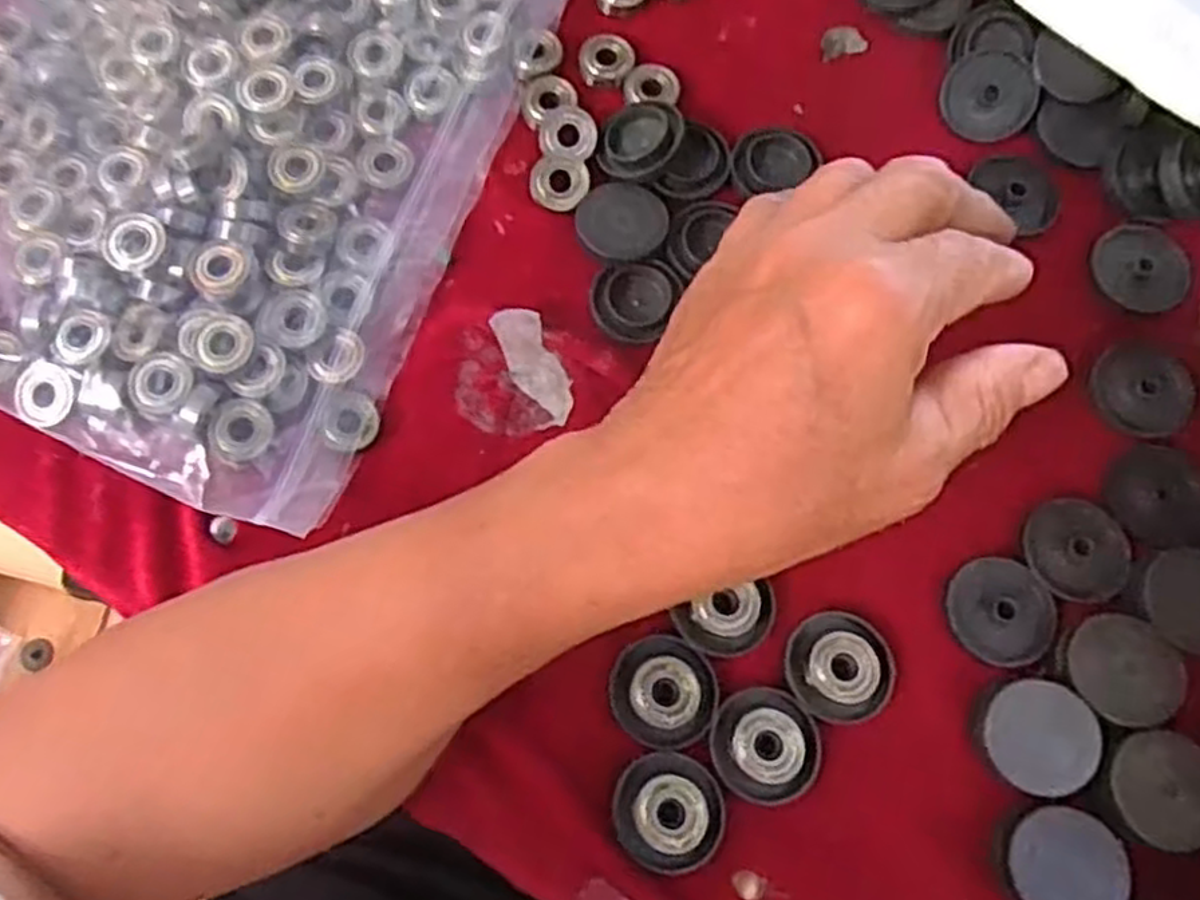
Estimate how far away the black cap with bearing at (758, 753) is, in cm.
28.1
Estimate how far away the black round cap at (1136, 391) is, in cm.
31.7
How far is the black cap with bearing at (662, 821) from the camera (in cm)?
27.7
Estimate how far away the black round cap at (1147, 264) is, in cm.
33.1
